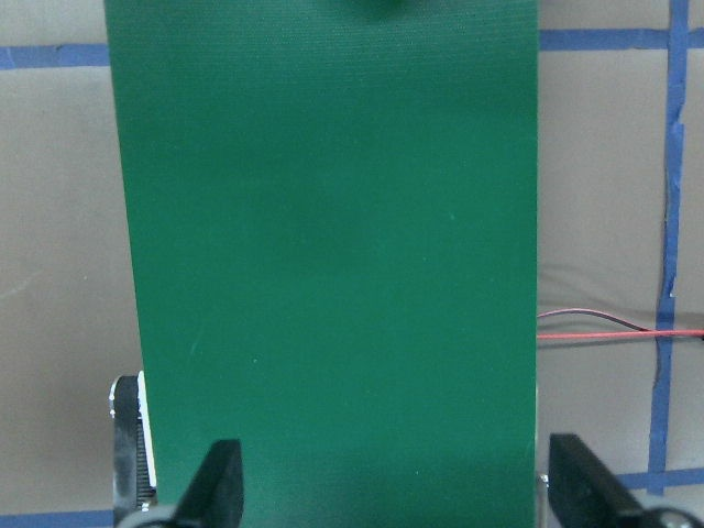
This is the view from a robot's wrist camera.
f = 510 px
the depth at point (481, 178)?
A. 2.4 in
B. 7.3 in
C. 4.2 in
B
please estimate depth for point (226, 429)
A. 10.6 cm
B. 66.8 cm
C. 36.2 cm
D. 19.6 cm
D
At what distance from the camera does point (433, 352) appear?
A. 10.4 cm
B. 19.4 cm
B
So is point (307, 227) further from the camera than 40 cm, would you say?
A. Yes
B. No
B
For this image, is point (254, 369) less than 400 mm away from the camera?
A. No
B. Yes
B
